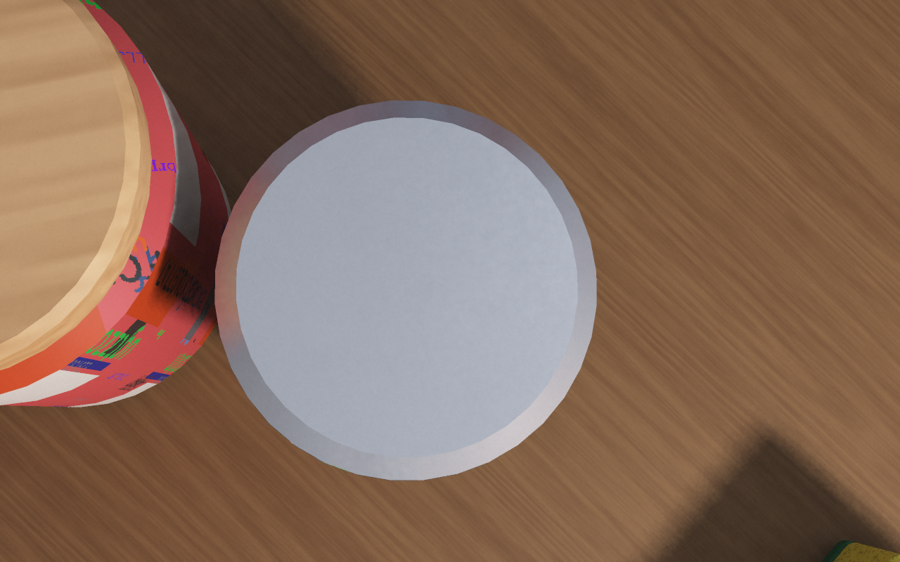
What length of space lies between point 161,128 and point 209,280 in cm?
7.0

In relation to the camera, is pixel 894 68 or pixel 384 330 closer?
pixel 384 330

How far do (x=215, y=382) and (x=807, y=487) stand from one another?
0.520ft

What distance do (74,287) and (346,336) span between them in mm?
45

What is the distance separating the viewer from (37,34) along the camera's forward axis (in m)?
0.210

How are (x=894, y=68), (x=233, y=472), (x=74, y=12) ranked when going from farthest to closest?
(x=894, y=68)
(x=233, y=472)
(x=74, y=12)

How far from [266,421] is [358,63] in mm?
98

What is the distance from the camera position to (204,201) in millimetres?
270

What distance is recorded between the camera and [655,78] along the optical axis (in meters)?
0.352

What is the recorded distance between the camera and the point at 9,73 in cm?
20.9

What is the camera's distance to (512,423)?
218 millimetres

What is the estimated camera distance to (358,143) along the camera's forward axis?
221 millimetres

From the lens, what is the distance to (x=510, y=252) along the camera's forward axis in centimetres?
22.0

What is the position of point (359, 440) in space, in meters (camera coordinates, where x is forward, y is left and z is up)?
(0.216, 0.015, -0.027)

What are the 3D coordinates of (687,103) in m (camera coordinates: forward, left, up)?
(0.351, -0.065, 0.048)

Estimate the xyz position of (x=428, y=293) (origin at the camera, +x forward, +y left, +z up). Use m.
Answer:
(0.219, 0.004, -0.002)

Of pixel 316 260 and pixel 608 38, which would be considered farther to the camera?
pixel 608 38

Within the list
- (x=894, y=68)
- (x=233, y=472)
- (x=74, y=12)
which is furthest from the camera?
(x=894, y=68)

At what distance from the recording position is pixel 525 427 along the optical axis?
0.220m

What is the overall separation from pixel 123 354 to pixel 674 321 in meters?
0.154

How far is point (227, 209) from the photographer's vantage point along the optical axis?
0.320 metres

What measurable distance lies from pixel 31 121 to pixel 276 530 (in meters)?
0.155
